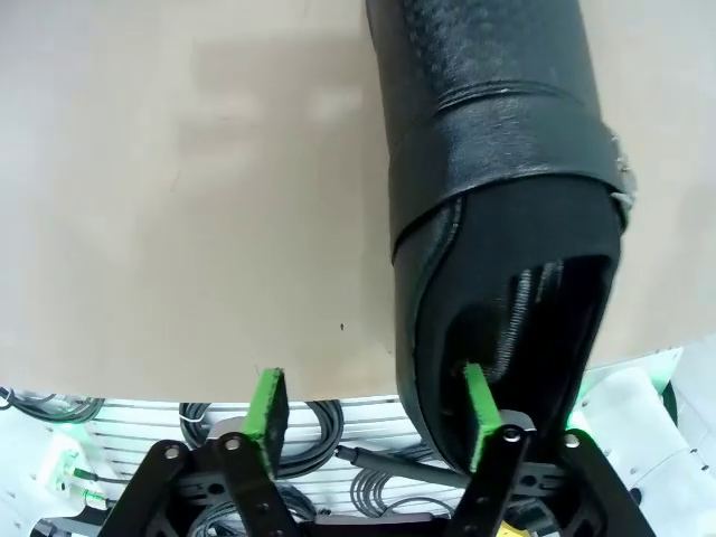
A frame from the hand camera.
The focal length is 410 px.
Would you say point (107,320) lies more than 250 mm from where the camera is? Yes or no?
No
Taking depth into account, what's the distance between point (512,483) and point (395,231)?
71 mm
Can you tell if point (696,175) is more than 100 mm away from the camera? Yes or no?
Yes
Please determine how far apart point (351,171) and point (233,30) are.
77 mm
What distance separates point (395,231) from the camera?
107 mm
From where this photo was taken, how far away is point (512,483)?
80 mm
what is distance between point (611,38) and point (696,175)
103 mm
